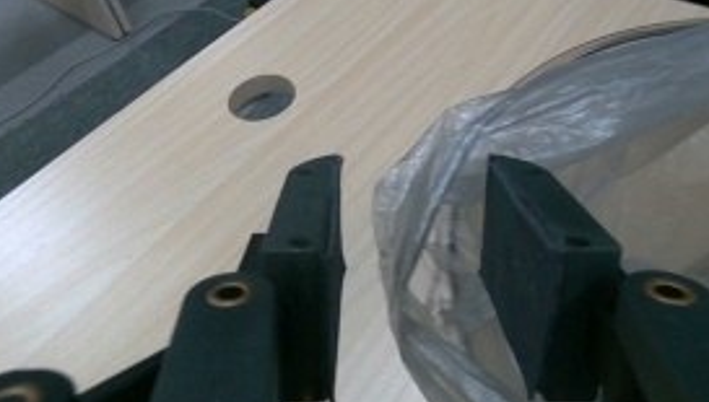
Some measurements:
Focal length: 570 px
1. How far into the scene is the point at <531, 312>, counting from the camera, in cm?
8.3 cm
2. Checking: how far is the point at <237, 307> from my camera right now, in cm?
6.8 cm
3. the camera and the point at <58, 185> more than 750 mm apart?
no
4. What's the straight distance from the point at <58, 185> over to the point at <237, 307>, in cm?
36.1 cm
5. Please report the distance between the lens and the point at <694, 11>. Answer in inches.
16.0 in
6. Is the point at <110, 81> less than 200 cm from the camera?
yes
